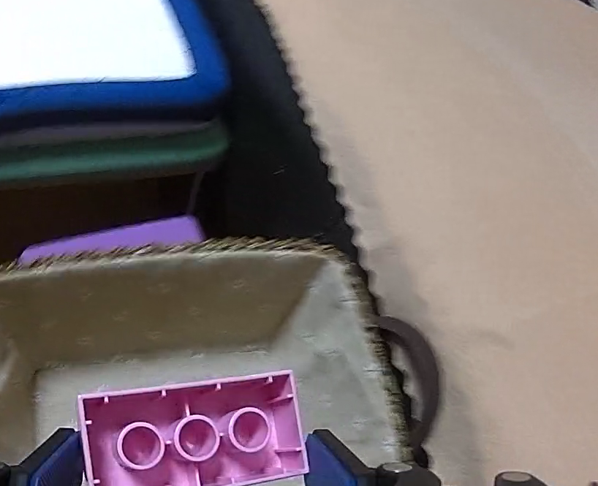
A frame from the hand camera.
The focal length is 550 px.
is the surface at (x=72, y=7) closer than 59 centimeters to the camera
yes
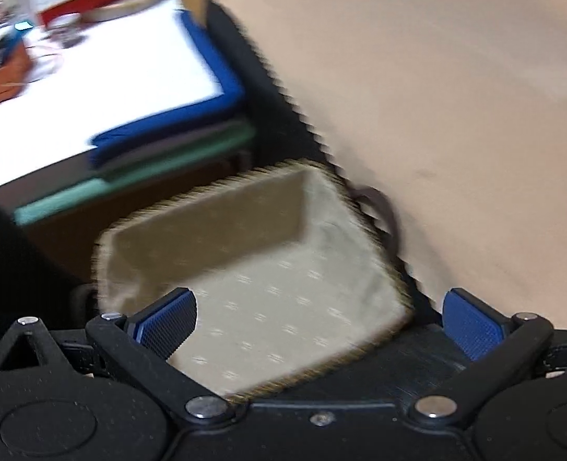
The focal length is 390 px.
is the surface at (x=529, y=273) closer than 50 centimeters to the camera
yes
